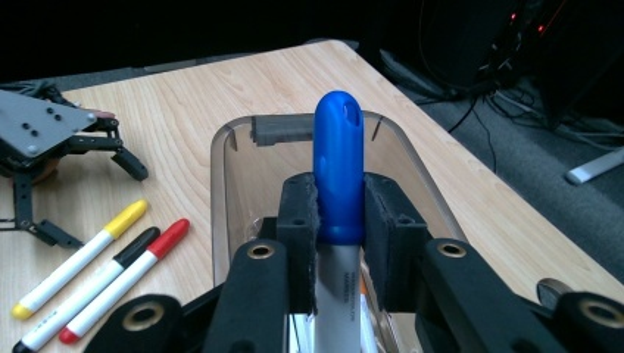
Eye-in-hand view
Q: Tell me whether the blue pen at (x=337, y=172) is closer to the camera than the spot at pixel (x=429, y=211).
A: Yes
Q: Give me the depth of the spot at pixel (x=424, y=63).
A: About 164.1 centimeters
Q: Straight-line distance, the spot at pixel (x=424, y=63) to the spot at pixel (x=174, y=44)?
A: About 120.7 centimeters
Q: From the camera's viewpoint, is the spot at pixel (x=174, y=44) closer in than the spot at pixel (x=203, y=272)?
A: No
